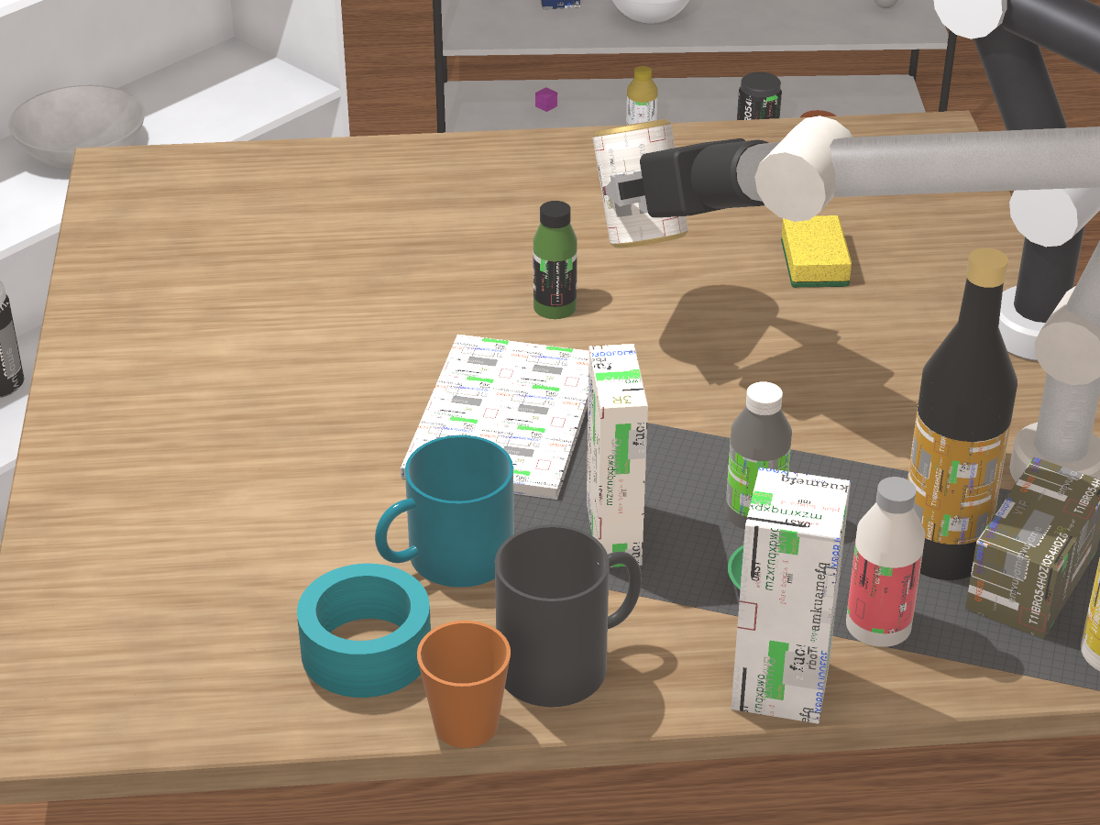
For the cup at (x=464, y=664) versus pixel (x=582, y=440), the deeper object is pixel (x=582, y=440).
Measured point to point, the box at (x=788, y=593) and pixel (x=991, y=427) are 0.24 meters apart.
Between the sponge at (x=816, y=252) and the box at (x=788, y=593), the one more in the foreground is the box.
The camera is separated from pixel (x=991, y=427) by 1.65 meters.
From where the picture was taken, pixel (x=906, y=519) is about 1.62 meters away.
